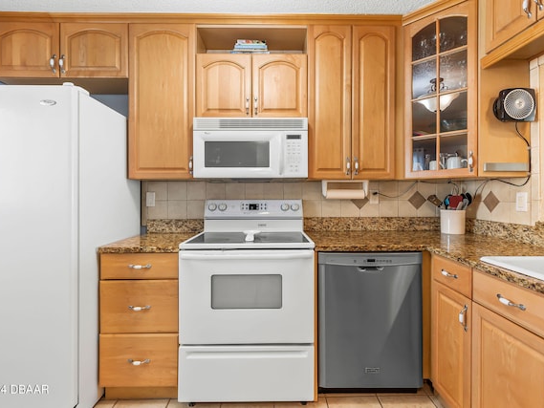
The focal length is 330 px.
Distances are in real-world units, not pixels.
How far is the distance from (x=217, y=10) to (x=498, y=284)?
208 centimetres

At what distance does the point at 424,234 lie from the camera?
2.23 meters

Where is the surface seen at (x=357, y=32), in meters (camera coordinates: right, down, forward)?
(0.54, -1.09, 2.11)

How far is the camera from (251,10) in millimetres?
2065

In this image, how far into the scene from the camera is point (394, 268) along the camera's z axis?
1.79 m

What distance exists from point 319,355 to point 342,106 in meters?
1.49

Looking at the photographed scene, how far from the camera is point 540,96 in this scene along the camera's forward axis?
5.71 feet

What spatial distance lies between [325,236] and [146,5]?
1.81m

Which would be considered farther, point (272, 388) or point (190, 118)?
point (190, 118)

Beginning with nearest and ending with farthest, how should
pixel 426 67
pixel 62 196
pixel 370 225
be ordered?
pixel 62 196 < pixel 426 67 < pixel 370 225

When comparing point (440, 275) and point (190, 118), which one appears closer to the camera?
point (440, 275)

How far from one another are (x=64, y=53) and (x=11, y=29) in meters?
0.35

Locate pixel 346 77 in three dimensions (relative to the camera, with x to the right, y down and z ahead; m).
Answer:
(0.47, -0.80, 2.11)

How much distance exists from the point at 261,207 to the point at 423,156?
1.09 m

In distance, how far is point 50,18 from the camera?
2.09 meters

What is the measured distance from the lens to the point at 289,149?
80.3 inches

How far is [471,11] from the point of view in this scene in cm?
185

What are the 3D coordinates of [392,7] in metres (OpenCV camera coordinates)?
(0.73, -1.20, 2.02)

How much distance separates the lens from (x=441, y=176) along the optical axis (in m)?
1.94

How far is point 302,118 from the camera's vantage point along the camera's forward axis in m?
2.04

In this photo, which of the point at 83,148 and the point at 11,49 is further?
the point at 11,49

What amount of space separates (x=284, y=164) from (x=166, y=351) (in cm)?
124

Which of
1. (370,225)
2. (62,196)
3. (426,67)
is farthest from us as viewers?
(370,225)
